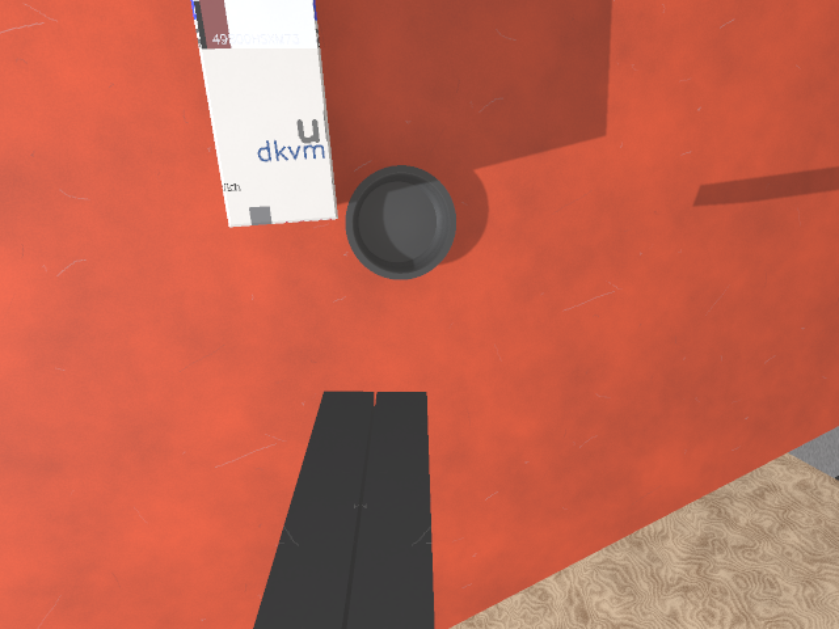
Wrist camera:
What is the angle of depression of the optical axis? 70 degrees
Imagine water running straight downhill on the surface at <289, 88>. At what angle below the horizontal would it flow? 0 degrees
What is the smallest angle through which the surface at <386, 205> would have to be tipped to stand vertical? 90 degrees
